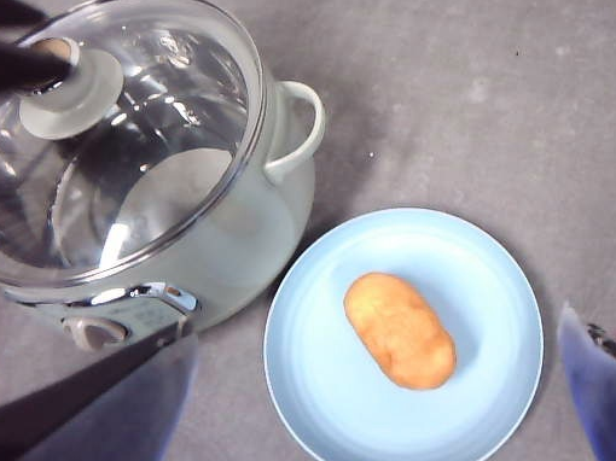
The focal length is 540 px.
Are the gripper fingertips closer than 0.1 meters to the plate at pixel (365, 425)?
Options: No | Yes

No

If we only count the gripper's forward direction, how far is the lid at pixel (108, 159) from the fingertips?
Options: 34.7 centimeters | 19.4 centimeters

34.7 centimeters

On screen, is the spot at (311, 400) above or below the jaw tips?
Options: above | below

below

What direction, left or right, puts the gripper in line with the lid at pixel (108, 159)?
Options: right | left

left

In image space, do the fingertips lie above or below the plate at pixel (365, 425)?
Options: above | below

above

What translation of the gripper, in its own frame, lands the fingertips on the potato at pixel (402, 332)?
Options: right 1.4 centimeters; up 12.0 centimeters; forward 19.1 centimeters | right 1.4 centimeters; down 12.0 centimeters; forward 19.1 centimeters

right 1.4 centimeters; down 12.0 centimeters; forward 19.1 centimeters

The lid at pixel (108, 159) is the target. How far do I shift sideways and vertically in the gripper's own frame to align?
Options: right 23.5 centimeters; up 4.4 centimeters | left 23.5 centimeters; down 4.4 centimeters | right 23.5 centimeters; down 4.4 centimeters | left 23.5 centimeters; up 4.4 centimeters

left 23.5 centimeters; down 4.4 centimeters

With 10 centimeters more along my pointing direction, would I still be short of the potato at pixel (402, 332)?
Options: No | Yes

Yes

